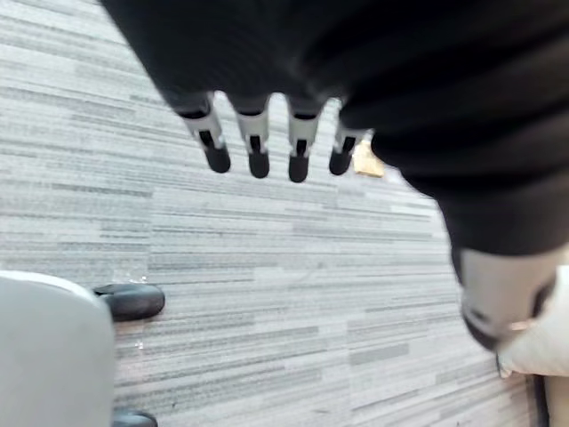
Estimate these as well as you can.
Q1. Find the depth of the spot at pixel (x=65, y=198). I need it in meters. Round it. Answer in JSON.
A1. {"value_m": 0.52}

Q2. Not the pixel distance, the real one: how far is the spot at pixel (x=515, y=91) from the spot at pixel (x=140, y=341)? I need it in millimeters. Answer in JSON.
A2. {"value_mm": 636}

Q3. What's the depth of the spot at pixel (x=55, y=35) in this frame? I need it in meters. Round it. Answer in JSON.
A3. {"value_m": 0.56}

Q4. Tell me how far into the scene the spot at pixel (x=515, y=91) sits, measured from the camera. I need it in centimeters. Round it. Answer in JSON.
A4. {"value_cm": 10}

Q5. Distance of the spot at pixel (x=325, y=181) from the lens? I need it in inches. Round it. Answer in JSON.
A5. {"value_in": 31}

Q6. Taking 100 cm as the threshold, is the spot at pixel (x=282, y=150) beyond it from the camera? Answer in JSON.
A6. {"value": false}

